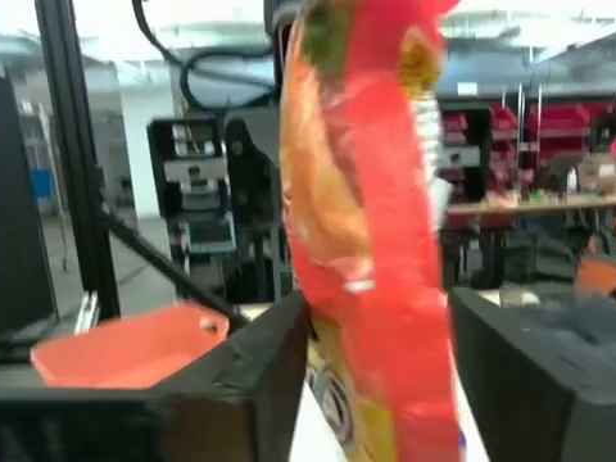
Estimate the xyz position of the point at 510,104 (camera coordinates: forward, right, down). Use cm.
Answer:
(425.1, 214.0, -133.7)

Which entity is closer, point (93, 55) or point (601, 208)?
point (601, 208)

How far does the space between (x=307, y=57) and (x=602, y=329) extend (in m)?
0.59

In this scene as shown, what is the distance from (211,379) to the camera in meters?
0.06

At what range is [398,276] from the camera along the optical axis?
8.1cm

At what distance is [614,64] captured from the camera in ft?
13.93

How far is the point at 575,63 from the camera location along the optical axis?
429.9 centimetres

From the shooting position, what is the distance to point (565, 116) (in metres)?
3.94

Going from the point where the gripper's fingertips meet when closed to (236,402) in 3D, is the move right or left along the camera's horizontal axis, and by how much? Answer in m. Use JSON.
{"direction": "left", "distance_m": 0.028}

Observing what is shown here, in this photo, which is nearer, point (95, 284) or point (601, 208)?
point (95, 284)

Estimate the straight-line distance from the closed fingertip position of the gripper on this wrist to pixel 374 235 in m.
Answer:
0.03

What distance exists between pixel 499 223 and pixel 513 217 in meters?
0.13

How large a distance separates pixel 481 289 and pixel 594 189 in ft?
4.21

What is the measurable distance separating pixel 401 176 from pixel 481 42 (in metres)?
5.10

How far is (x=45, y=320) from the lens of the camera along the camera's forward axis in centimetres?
314.9

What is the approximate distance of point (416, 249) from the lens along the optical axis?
0.08 metres

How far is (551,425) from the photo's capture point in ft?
0.20

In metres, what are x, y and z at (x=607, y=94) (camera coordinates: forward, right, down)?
(4.169, 3.175, -1.450)

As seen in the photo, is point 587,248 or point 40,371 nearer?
point 40,371

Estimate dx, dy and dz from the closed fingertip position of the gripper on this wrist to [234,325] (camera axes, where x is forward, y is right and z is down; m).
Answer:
(0.535, -0.129, 0.125)

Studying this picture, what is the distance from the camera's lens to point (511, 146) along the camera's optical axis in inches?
159.72

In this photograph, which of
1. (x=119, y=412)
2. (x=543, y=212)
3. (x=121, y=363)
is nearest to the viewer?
(x=119, y=412)

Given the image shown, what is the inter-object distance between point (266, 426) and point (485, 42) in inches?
202.59

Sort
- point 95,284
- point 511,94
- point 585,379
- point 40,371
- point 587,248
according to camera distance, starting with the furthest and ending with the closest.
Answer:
point 511,94
point 587,248
point 95,284
point 40,371
point 585,379

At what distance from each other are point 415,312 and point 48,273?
3667 mm

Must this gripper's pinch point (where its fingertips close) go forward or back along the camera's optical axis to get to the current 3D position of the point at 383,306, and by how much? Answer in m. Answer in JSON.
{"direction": "back", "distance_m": 0.027}

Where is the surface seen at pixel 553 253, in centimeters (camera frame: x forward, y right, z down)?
(338.6, 209.2, 19.1)
